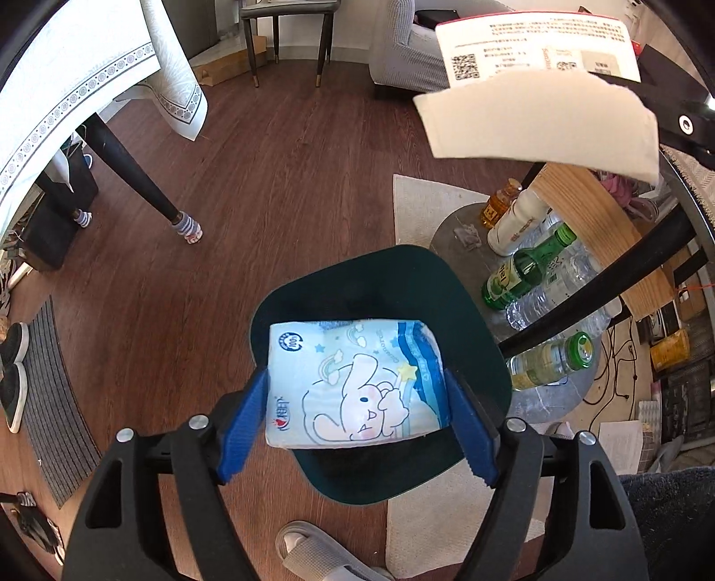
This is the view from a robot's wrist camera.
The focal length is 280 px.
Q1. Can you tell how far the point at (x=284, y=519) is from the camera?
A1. 37.8 centimetres, roughly.

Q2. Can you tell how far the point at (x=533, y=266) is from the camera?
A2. 34.4 centimetres, roughly.

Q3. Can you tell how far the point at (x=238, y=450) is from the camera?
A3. 7.1 centimetres, roughly.

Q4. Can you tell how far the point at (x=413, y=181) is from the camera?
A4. 74.0 centimetres, roughly.

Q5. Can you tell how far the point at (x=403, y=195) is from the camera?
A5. 71.0 centimetres, roughly.

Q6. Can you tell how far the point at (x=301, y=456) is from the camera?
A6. 20.5 centimetres, roughly.

